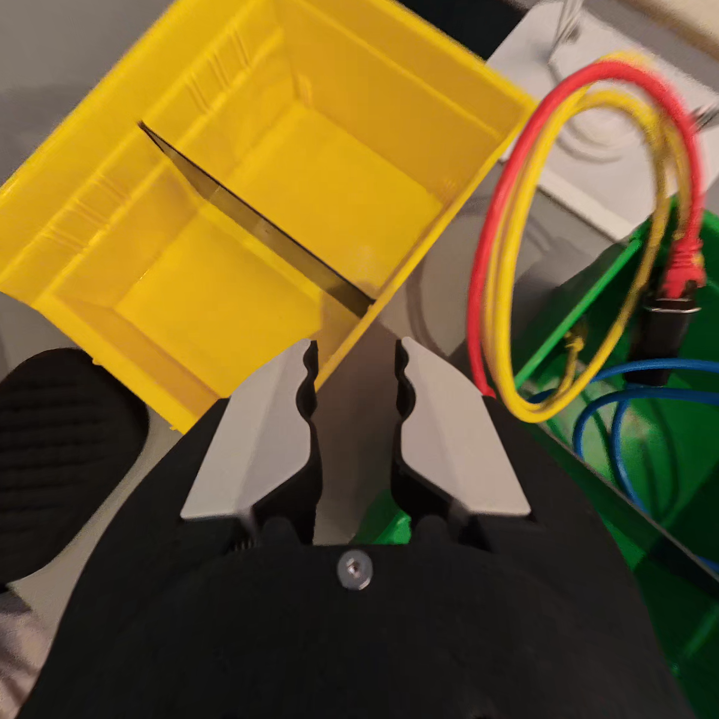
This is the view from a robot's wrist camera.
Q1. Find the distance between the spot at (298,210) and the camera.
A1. approx. 27.4 centimetres

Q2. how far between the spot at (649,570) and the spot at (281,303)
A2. approx. 36.4 centimetres

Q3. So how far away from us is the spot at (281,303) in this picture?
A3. approx. 26.6 centimetres

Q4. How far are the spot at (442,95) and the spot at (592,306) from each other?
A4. approx. 20.0 centimetres

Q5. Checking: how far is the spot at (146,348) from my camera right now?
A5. approx. 24.7 centimetres

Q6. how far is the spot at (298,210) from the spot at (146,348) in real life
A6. approx. 17.5 centimetres

